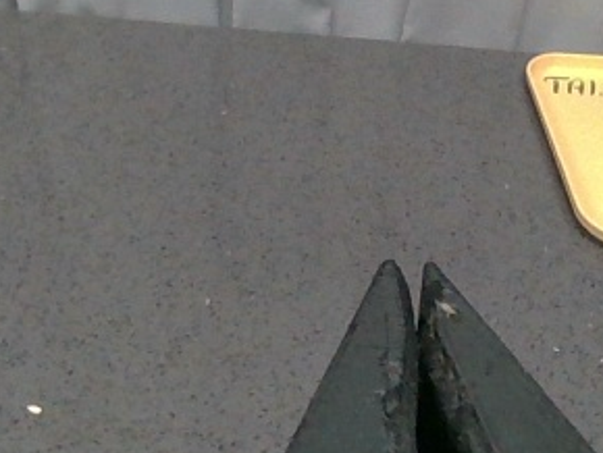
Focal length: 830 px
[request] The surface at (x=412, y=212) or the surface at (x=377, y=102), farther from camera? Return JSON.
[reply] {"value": "surface at (x=377, y=102)"}
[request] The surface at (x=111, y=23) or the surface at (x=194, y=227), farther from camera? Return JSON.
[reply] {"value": "surface at (x=111, y=23)"}
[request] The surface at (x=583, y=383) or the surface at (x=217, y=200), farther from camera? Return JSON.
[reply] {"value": "surface at (x=217, y=200)"}
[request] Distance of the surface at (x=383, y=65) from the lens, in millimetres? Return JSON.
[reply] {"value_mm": 669}
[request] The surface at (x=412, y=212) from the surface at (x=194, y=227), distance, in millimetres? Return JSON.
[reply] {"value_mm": 135}
